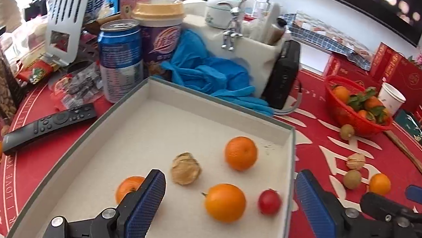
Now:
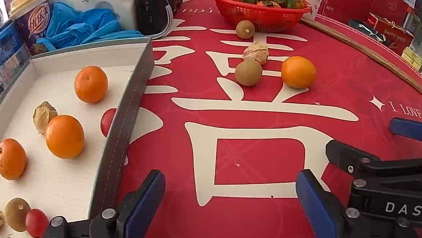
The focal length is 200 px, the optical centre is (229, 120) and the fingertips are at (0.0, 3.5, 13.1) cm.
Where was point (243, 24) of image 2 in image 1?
[348, 128]
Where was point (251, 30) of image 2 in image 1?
[351, 135]
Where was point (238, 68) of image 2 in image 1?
[349, 175]
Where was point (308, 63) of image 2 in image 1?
[387, 180]
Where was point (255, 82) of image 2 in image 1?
[355, 187]
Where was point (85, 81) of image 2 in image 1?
[242, 152]
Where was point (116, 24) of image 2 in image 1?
[253, 90]
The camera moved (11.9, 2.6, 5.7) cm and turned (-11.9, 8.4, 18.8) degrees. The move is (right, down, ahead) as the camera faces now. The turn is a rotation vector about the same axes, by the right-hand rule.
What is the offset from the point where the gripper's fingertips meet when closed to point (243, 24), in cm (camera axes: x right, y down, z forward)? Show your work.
Match in image 1: (348, 128)
Lens distortion: too large to triangulate
Estimated depth: about 24.6 cm
Right of the camera: about 1.9 cm
Down from the camera: about -12.9 cm
From the fingertips = (right, down, depth) - fingertips = (1.9, -12.9, 24.6) - (0.0, 3.5, 13.1) = (1.9, -16.4, 11.5) cm
Between the fingers? no
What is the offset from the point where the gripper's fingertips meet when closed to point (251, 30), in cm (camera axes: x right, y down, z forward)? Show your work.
Match in image 1: (351, 135)
Lens distortion: too large to triangulate
Estimated depth: about 24.9 cm
Right of the camera: about 2.9 cm
Down from the camera: about -12.1 cm
From the fingertips = (right, down, depth) - fingertips = (2.9, -12.1, 24.9) - (0.0, 3.5, 13.1) = (2.9, -15.6, 11.8) cm
Between the fingers? no
